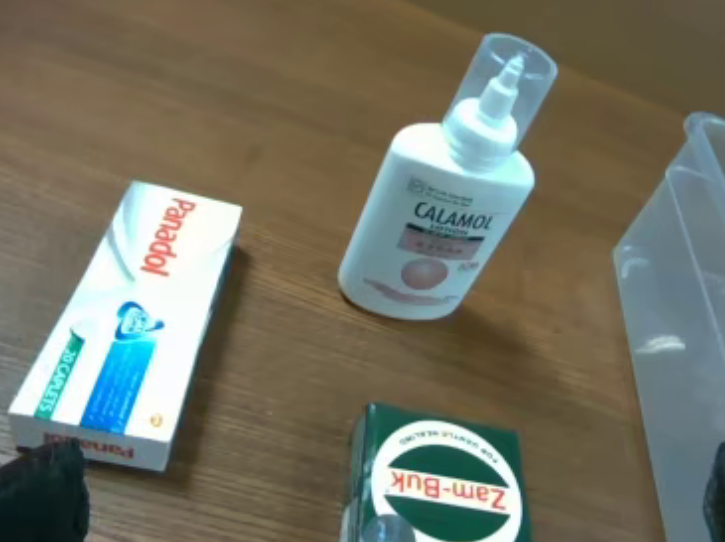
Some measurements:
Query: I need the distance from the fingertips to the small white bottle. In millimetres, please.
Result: The gap is 168 millimeters.
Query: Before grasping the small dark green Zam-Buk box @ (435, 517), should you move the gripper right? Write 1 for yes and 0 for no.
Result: 1
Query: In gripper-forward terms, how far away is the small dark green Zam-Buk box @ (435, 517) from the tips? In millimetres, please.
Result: That'd be 86 millimeters.
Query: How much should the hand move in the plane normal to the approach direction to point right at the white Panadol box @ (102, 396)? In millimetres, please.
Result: It's 99 millimeters left and 66 millimeters down in the gripper's frame.
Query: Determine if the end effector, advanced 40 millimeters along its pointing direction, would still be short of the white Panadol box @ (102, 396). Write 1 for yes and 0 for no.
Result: 1
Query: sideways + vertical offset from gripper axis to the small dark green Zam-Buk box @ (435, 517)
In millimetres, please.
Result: Go 13 millimeters right and 107 millimeters down.
